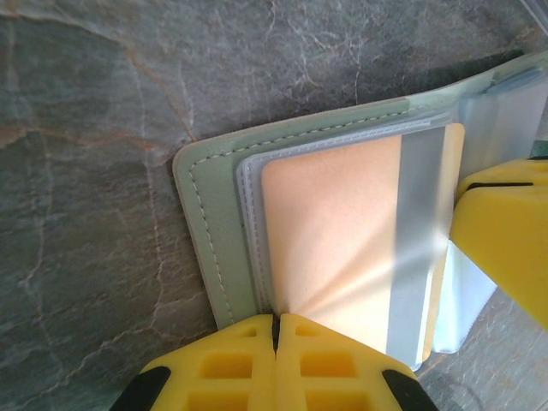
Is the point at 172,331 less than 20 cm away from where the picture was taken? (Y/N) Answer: Y
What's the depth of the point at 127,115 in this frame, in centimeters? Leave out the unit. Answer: 6.0
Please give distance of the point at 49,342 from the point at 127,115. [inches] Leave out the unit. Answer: 1.8
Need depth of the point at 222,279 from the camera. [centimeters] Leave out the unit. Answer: 8.1
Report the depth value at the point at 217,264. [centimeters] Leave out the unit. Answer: 7.9
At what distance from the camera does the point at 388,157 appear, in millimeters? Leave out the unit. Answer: 82
